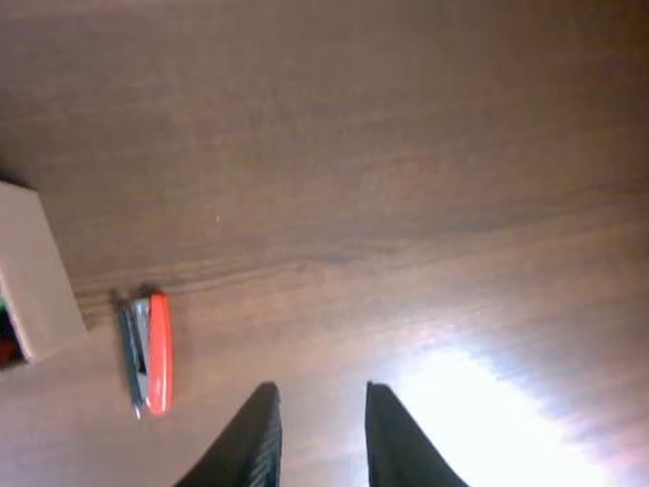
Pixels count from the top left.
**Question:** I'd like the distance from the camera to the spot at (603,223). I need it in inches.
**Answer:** 19.0 in

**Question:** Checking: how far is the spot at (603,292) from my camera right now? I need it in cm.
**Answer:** 48.1 cm

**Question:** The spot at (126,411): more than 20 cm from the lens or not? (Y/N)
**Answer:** Y

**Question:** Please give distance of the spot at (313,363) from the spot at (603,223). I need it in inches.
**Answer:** 13.9 in

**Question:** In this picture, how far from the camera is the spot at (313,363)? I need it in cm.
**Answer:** 42.4 cm

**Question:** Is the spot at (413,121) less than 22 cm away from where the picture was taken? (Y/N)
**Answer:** N

